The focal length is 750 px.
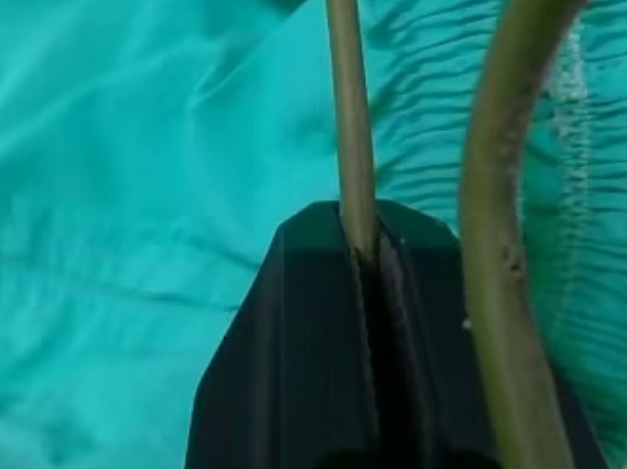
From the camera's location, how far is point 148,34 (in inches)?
7.05

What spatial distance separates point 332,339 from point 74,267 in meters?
0.120

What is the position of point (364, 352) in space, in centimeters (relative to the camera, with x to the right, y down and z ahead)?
(0.4, 1.0, 6.6)

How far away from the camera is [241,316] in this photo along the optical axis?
72 millimetres

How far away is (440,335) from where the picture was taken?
0.066m

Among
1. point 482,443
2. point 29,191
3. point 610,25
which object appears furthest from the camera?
point 29,191

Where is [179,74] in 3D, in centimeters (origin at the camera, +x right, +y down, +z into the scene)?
(-3.2, -3.8, 17.2)

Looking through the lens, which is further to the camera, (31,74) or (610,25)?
(31,74)

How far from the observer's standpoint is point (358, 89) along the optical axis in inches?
3.53

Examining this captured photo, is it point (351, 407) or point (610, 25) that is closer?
point (351, 407)

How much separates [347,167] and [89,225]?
102 mm

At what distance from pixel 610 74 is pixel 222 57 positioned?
92 mm

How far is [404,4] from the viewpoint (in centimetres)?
11.1

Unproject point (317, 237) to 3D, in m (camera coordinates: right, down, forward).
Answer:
(0.000, 0.000, 0.078)

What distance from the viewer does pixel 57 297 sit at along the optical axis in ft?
0.564

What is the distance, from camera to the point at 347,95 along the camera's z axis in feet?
0.294

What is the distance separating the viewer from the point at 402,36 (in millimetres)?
112

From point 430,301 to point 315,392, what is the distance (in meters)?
0.014

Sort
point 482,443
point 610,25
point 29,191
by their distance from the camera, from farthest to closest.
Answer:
point 29,191 → point 610,25 → point 482,443

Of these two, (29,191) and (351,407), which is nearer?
(351,407)

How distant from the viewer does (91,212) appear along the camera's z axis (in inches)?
6.83

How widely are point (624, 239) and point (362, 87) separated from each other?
0.136 feet
